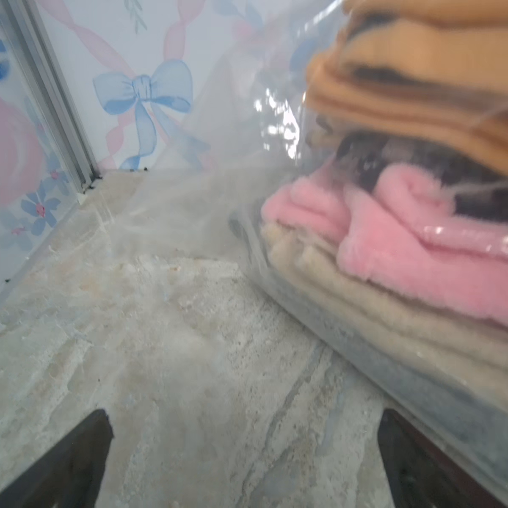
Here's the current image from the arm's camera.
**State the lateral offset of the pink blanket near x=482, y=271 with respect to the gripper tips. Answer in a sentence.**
Lining my fingers up with the pink blanket near x=482, y=271 takes a sideways move of 0.098 m right.

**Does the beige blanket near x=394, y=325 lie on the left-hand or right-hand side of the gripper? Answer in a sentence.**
Relative to the end effector, the beige blanket near x=394, y=325 falls on the right.

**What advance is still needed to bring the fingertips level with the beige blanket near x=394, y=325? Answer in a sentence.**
In the gripper's forward direction, the gap from the tips to the beige blanket near x=394, y=325 measures 0.047 m.

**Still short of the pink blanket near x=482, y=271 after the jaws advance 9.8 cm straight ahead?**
no

